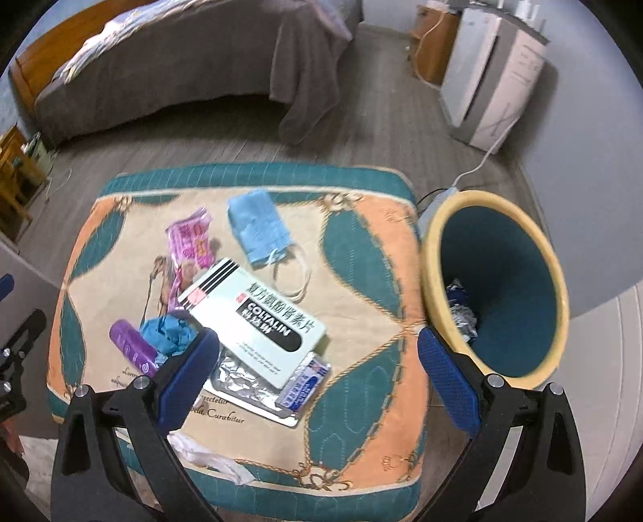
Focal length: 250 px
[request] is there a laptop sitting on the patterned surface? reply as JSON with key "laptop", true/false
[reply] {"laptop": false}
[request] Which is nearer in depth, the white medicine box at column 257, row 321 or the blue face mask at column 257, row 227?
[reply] white medicine box
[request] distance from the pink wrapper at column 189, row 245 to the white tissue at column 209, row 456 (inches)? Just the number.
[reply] 8.5
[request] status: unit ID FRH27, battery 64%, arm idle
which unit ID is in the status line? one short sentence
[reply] The unit ID is FRH27.
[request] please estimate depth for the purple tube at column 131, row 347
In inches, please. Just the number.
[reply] 7.1
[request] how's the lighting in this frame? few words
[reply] bright enough, fairly even
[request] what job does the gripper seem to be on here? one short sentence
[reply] It looks like it's clearing small items off the patterned seat, probably into the bin.
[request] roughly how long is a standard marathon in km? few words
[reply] about 42.2 km
